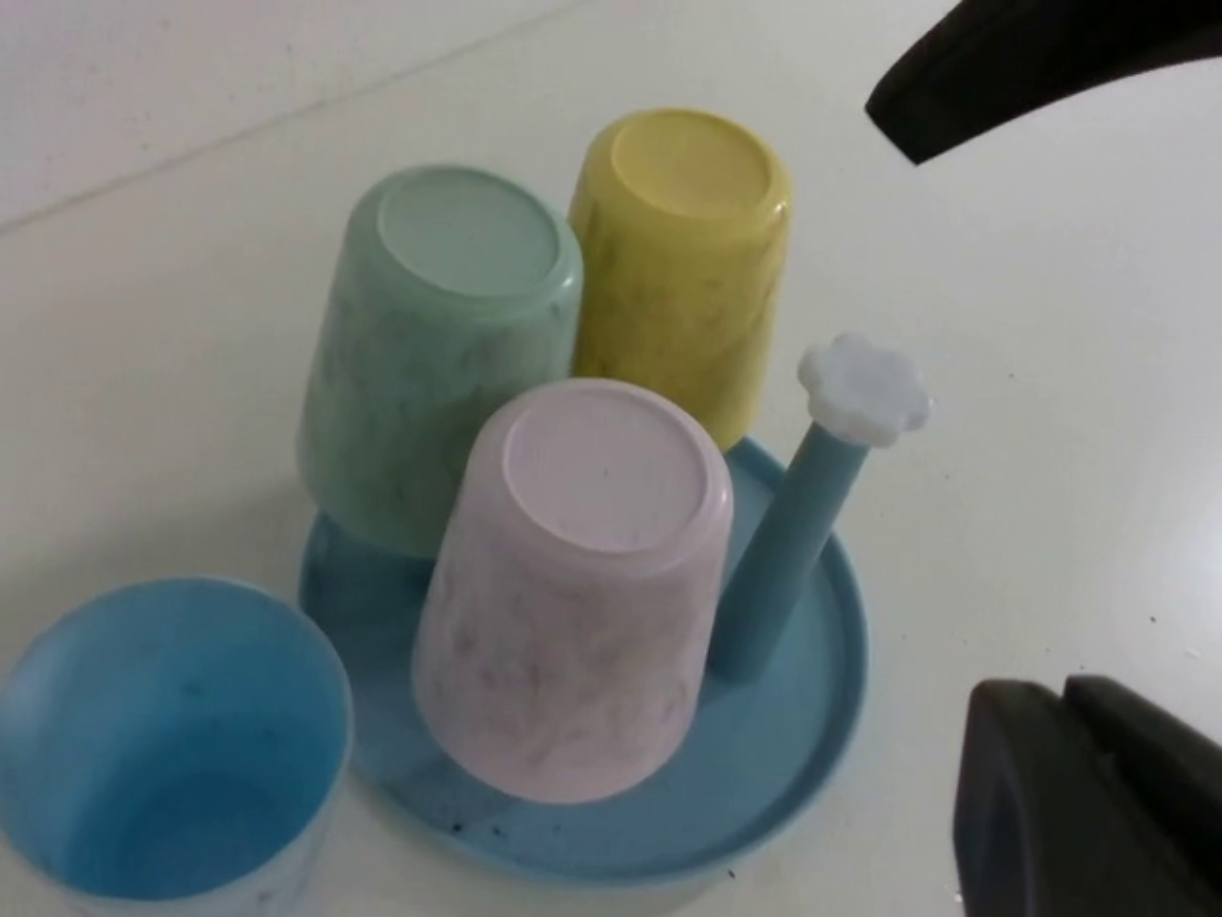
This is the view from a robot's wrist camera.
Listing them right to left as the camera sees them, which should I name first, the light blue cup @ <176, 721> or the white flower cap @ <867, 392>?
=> The white flower cap.
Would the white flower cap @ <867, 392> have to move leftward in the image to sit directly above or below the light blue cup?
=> Yes.
